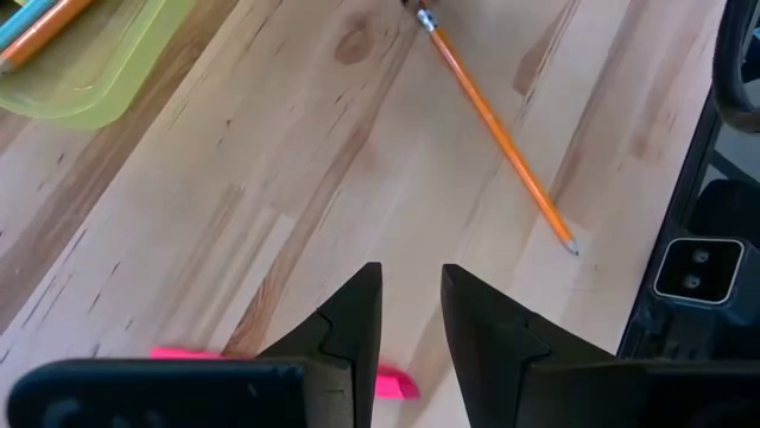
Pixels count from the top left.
In this photo, is the gripper on the right or the left side of the light blue pencil at (25, 21)? Return JSON.
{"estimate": "right"}
Which vertical direction in image space increases the gripper's clearance from the light blue pencil at (25, 21)? Return JSON.
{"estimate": "down"}
Would the fingertips undershoot the level of the yellow-green supply box at (75, 88) were the gripper moved 4.1 cm forward along its axis? Return JSON.
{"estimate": true}
From the light blue pencil at (25, 21), in which camera directions and by how much does the yellow-green supply box at (75, 88) lie? Left/right, up/down, forward/back please. (in cm) Count left and up and forward as positive. Return JSON.
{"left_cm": -1.3, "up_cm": -2.6, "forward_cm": 1.1}
